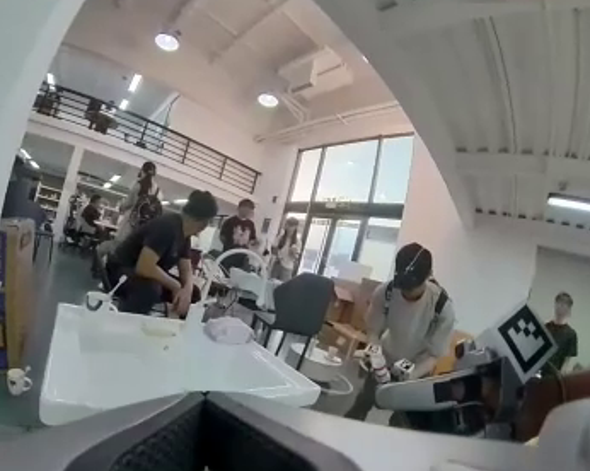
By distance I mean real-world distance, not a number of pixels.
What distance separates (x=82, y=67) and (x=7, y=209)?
6.161 m

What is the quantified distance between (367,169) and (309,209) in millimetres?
1731

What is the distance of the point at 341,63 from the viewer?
17.921 ft

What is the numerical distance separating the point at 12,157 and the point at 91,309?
1.682 feet

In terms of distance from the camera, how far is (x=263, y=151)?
316.15 inches

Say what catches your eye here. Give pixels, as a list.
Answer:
- small tag (526,338)

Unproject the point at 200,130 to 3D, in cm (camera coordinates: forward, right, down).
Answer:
(659.6, -242.6, -296.1)

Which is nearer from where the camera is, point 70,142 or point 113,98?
point 70,142

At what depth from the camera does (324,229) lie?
6.647 metres

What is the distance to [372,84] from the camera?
597.2 cm

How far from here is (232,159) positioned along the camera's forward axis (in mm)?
7266

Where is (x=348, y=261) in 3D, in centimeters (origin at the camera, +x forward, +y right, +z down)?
(566.0, 114.5, 54.3)

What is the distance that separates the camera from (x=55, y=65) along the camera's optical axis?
12.965ft

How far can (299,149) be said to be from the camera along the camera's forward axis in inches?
296.08

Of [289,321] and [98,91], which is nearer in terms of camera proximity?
[289,321]

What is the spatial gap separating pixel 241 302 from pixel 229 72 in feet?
20.971

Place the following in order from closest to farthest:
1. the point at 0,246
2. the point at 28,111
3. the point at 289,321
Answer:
the point at 28,111
the point at 0,246
the point at 289,321

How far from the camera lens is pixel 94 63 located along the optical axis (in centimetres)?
450.3
